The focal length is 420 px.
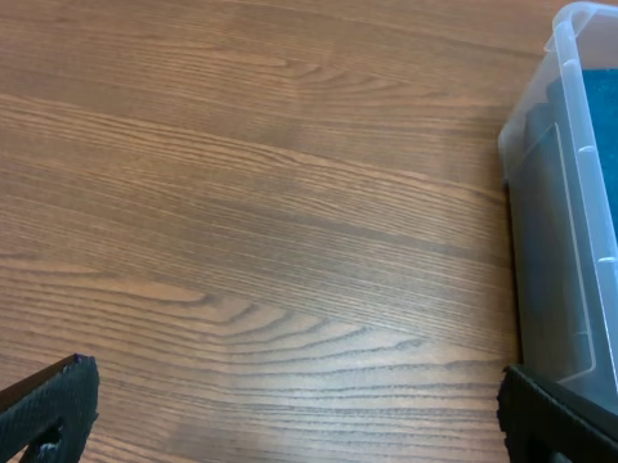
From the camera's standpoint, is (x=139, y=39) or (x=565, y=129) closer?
(x=565, y=129)

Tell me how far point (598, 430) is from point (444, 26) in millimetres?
556

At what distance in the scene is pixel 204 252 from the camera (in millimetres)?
366

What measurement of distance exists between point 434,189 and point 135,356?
0.309 metres

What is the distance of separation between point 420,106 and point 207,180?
245mm

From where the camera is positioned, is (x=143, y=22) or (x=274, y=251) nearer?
(x=274, y=251)

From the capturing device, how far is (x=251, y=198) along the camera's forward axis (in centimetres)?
39.3

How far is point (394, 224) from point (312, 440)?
19.9 cm

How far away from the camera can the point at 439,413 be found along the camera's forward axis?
325 millimetres

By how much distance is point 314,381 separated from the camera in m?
0.327

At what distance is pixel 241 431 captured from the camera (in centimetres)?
30.7

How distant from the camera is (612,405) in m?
0.225

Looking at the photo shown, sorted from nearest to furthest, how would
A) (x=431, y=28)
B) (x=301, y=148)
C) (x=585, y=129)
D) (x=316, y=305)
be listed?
(x=585, y=129)
(x=316, y=305)
(x=301, y=148)
(x=431, y=28)

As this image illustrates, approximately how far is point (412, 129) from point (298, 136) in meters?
0.123

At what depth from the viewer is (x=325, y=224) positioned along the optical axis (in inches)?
15.30

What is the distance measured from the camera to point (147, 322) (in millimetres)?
335

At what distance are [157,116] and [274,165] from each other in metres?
0.134

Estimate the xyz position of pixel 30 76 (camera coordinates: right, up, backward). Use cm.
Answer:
(-29.8, 16.6, -43.4)

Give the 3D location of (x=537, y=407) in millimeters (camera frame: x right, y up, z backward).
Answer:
(44, -34, -82)

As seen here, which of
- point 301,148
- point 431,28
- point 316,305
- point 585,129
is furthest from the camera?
point 431,28

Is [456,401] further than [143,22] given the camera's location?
No

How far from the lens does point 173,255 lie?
0.362 metres

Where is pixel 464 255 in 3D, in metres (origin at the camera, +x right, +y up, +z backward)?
(0.142, -0.022, -0.387)
